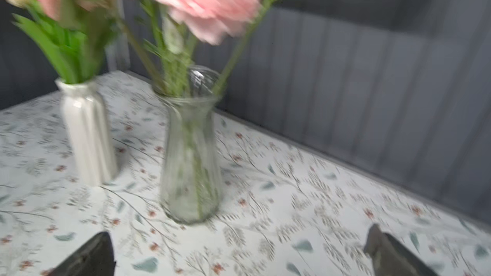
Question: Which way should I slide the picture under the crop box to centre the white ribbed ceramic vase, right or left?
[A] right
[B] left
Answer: A

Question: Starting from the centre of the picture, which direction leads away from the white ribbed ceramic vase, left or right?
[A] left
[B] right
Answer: B

